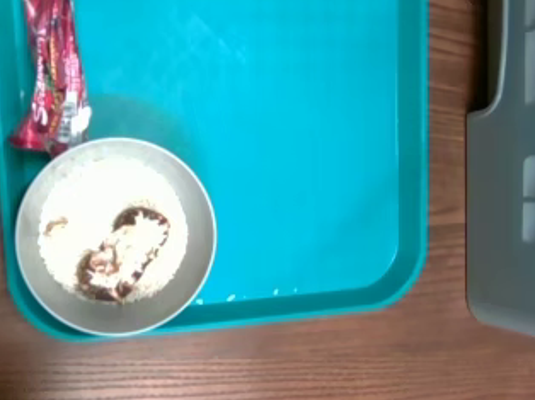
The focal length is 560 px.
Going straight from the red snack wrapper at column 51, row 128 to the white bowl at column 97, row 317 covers twelve centimetres.
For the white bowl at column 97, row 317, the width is twelve centimetres.
